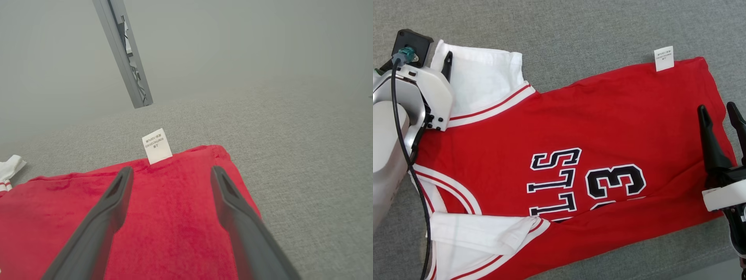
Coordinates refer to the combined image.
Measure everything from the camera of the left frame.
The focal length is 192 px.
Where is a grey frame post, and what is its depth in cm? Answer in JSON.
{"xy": [122, 50], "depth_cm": 56.0}
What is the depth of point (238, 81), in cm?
62.1
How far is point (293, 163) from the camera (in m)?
0.182
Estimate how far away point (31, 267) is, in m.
0.150
